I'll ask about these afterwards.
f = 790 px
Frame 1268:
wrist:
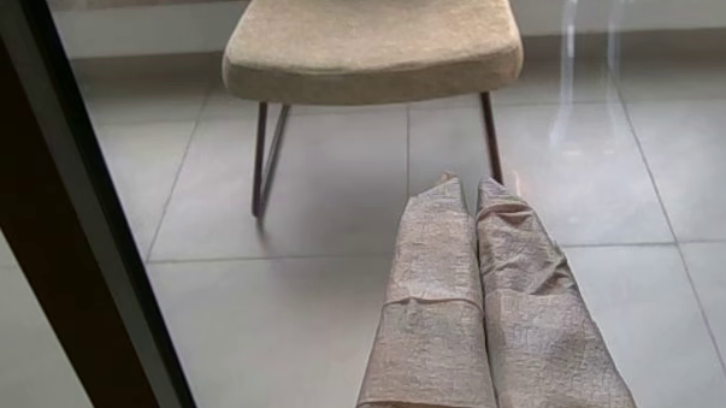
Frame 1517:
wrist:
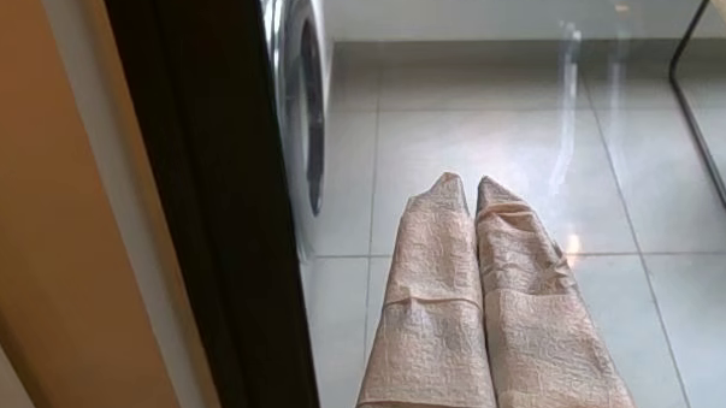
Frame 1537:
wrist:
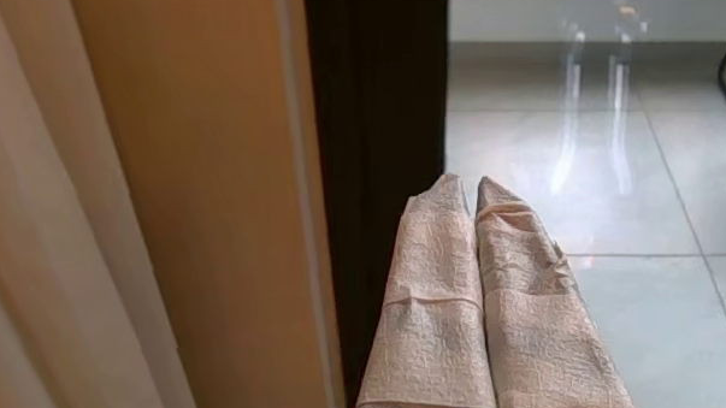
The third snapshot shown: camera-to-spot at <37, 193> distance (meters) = 0.487
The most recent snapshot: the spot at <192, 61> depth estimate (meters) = 0.538
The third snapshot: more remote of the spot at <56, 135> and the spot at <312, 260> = spot at <312, 260>
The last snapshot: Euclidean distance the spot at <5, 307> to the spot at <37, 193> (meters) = 0.087
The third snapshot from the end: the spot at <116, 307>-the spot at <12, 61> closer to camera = spot at <12, 61>
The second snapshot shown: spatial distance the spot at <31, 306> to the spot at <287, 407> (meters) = 0.327
